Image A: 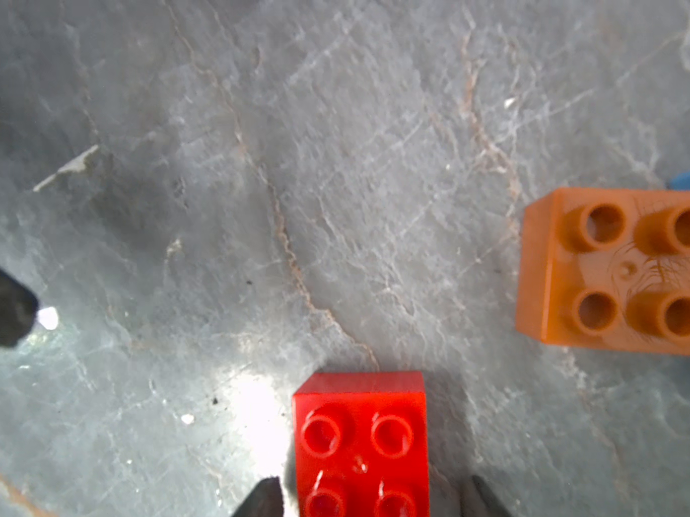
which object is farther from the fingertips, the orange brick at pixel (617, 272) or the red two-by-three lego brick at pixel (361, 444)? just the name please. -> the orange brick
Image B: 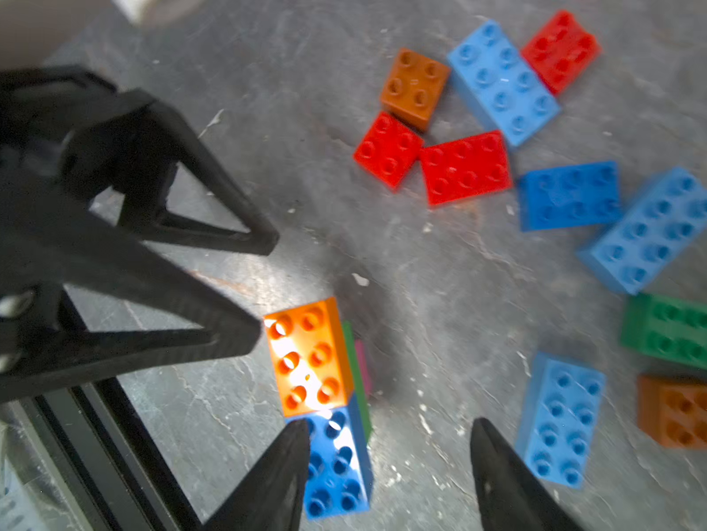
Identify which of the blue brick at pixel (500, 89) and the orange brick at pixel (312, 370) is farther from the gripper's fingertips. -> the blue brick
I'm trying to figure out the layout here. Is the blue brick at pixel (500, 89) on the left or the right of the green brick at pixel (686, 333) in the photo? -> left
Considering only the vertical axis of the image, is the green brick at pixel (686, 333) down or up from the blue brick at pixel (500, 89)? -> down
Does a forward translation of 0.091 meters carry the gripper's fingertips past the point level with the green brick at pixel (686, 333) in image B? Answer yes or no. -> yes
